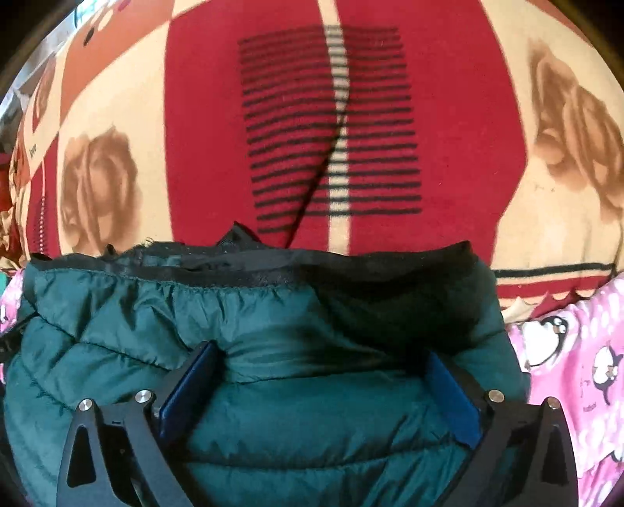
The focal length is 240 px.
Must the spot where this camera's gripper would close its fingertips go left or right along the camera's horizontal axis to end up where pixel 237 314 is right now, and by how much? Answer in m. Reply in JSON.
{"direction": "left", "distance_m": 0.038}

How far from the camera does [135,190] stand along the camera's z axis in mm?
151

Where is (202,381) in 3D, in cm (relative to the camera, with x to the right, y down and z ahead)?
(-5.1, 4.8, 9.4)

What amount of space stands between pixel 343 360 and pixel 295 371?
2.1 centimetres

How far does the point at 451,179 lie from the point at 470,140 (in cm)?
3.3

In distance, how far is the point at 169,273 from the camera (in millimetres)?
123

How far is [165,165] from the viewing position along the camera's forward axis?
0.141 meters

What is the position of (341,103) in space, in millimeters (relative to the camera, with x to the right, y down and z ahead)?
(16, -103, 116)

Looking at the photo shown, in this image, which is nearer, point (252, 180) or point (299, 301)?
point (299, 301)

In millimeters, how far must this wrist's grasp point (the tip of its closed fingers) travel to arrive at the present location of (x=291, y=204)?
82

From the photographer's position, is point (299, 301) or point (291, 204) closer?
point (299, 301)

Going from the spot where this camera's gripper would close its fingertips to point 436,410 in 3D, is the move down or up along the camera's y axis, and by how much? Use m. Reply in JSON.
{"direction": "down", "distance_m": 0.020}

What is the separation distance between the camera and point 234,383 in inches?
4.13

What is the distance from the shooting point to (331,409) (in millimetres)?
84

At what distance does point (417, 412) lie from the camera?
0.267 feet

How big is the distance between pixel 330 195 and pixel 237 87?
3.90 inches

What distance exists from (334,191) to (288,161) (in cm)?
3.3

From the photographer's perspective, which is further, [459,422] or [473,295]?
[473,295]

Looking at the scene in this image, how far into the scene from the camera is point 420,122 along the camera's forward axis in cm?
11.3

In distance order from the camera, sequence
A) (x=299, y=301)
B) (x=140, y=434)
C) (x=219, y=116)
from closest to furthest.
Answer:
(x=140, y=434)
(x=299, y=301)
(x=219, y=116)

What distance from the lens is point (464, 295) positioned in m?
0.105

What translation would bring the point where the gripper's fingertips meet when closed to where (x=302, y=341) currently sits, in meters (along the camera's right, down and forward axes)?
(-0.006, -0.009, -0.029)

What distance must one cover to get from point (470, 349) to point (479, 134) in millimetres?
131

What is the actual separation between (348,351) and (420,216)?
0.295 ft

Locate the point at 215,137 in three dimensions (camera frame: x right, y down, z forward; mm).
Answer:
(-66, -92, 130)

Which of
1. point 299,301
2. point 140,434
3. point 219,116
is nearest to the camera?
point 140,434

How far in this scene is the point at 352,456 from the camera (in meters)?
0.068
